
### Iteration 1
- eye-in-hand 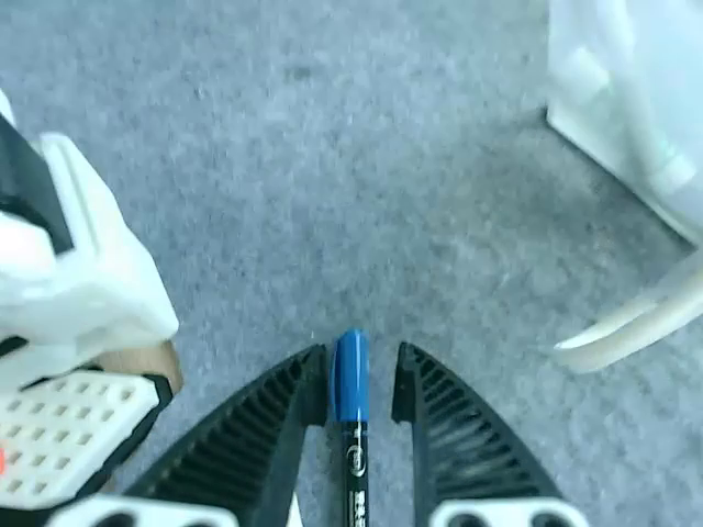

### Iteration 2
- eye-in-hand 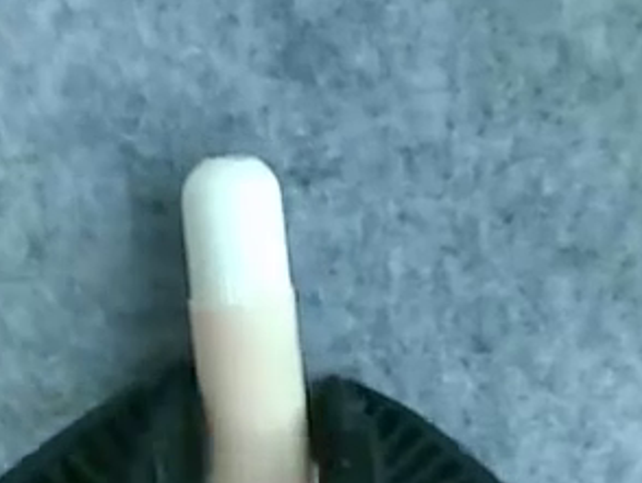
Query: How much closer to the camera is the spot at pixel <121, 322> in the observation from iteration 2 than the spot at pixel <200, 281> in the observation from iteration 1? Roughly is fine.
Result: 0.12 m
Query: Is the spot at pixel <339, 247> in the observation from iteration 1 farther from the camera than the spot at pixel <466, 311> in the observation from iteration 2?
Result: yes

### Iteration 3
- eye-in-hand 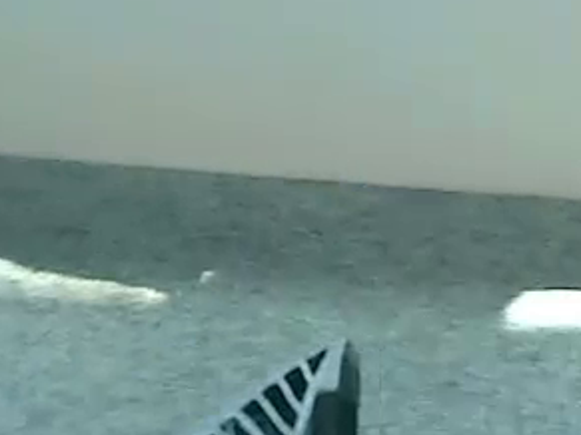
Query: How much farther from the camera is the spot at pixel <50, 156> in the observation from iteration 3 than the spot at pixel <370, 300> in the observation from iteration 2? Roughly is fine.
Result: 0.39 m
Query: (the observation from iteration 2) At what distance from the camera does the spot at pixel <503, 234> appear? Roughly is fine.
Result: 0.12 m
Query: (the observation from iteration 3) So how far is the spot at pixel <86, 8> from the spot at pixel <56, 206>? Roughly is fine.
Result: 0.10 m
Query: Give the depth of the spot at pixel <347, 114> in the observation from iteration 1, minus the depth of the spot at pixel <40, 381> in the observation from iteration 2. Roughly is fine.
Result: 0.17 m
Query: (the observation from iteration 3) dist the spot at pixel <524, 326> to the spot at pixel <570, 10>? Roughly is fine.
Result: 0.17 m
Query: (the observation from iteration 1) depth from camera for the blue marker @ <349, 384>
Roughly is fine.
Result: 0.20 m
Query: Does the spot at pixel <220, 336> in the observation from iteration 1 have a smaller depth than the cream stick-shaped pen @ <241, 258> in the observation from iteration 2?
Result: no
